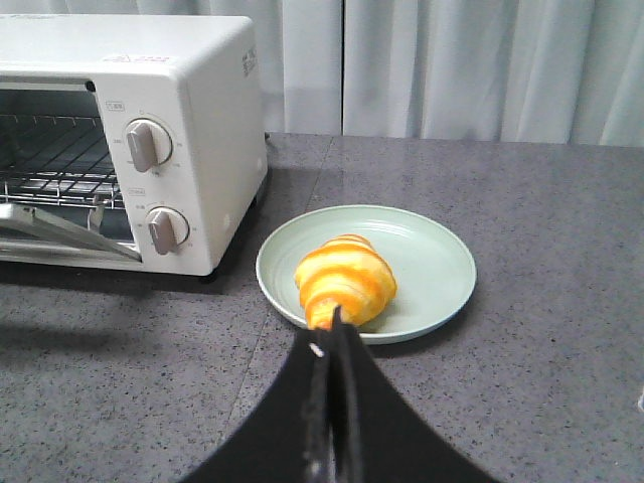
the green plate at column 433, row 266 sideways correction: 103 millimeters to the right
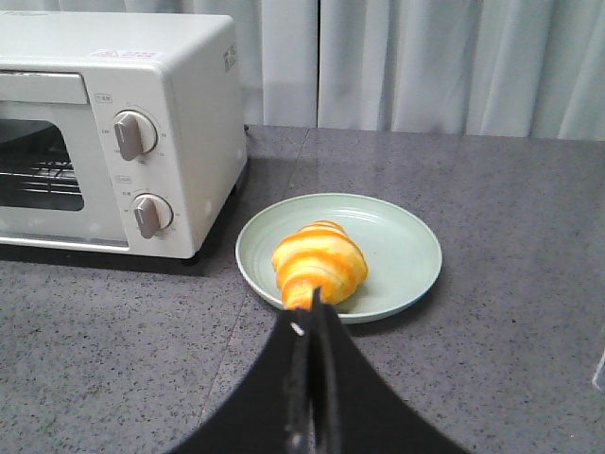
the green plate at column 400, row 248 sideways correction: 97 millimeters to the right
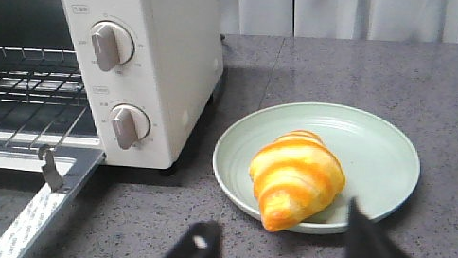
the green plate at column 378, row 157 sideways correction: 103 millimeters to the right
